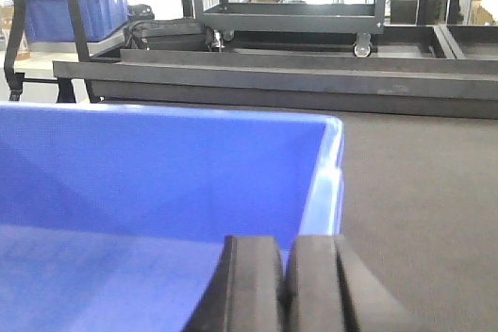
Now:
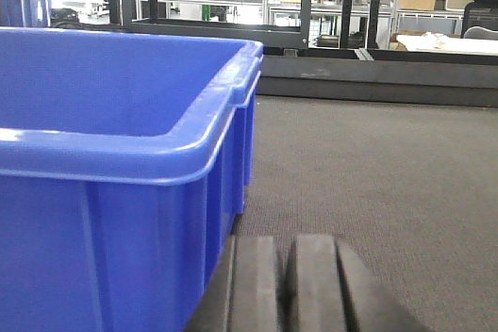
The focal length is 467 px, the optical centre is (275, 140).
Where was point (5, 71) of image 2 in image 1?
[97, 146]
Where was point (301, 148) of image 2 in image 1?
[380, 193]
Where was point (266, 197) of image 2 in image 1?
hidden
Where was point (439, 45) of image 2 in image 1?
out of view
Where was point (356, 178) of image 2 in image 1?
[440, 241]
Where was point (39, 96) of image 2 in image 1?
[129, 168]
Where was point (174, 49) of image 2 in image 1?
[255, 127]
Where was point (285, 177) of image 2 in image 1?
[365, 238]
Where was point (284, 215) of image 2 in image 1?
hidden
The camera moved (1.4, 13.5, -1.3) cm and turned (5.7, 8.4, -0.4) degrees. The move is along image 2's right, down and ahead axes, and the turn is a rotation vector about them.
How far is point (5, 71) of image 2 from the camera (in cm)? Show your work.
Same point in image 1: (97, 146)
Lens distortion: small
Corrected for the turn = (97, 146) rotated by (-5.7, -8.4, 0.4) degrees = (12, 193)
Disparity in y = 193 - 71 = 122 px
Pixels from centre = 193 - 140 = 53 px
Depth = (focal length * move down - pixels from centre * move ahead) / disparity = (467 * 13.5 - 53 * (-1.3)) / 122 = (6304.5 - (-68.9)) / 122 = 6373.4 / 122 = 52.2 cm
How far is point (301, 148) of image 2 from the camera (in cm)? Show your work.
Same point in image 1: (380, 193)
Lens distortion: small
Corrected for the turn = (380, 193) rotated by (-5.7, -8.4, 0.4) degrees = (310, 240)
Disparity in y = 240 - 148 = 92 px
Pixels from centre = 240 - 140 = 100 px
Depth = (focal length * move down - pixels from centre * move ahead) / disparity = (467 * 13.5 - 100 * (-1.3)) / 92 = (6304.5 - (-130)) / 92 = 6434.5 / 92 = 69.9 cm
